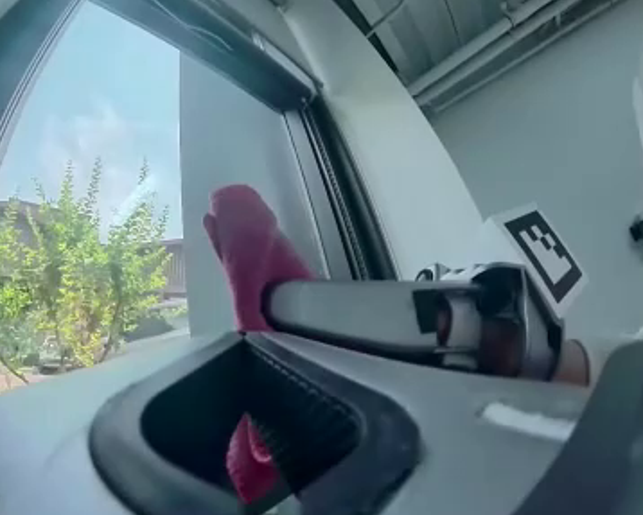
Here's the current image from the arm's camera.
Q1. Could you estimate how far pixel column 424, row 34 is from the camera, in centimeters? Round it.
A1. 169cm.

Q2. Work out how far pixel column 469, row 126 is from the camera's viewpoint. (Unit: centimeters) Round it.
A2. 195cm.

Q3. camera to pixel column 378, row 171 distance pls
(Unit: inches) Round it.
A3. 28in.

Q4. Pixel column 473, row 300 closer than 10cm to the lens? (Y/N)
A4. N.

